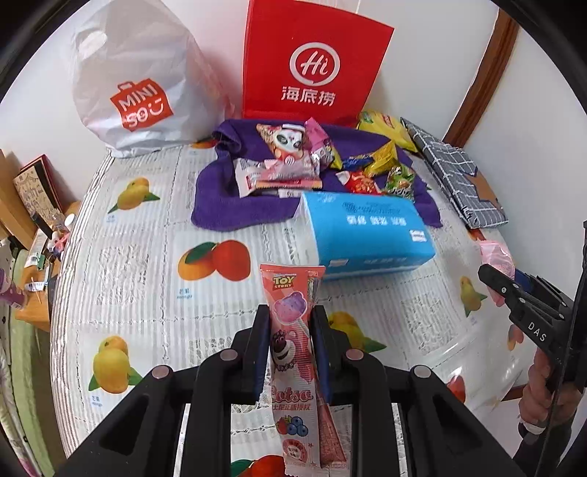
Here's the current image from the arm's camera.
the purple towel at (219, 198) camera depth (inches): 9.5
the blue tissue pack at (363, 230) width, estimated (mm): 92
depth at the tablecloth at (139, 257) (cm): 22.8
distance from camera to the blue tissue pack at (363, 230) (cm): 22.1
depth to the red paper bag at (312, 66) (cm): 27.4
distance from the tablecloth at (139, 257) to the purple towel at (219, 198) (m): 0.122
